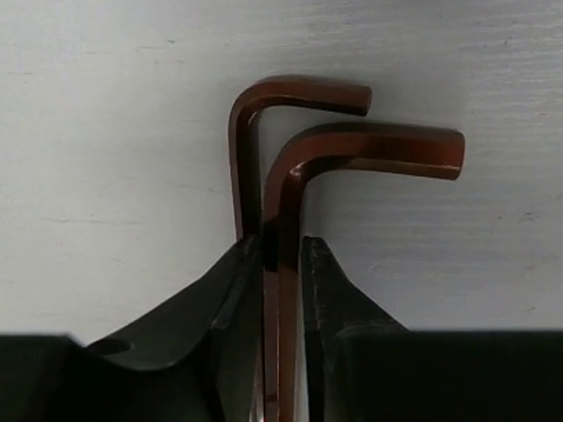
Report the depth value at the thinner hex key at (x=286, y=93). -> 12.6 centimetres
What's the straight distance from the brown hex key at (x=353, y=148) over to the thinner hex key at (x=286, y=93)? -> 2.0 centimetres
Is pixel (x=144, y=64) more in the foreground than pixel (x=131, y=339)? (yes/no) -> No
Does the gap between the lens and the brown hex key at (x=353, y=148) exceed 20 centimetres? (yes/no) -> No
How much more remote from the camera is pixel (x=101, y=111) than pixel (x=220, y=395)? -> 6.4 centimetres
